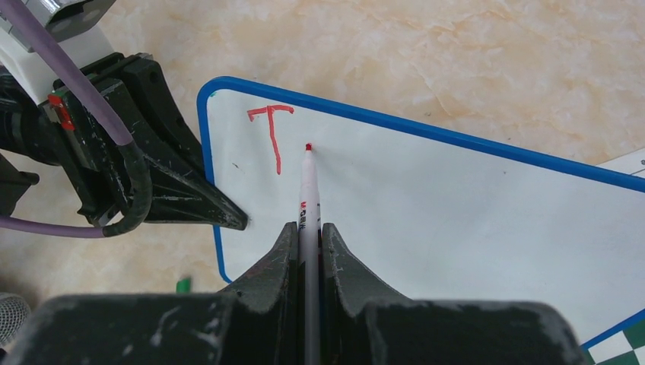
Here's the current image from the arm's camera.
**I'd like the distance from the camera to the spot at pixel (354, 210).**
About 21 cm

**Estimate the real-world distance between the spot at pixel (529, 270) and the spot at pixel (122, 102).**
About 26 cm

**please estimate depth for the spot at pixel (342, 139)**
About 18 cm

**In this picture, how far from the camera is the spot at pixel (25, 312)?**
About 32 cm

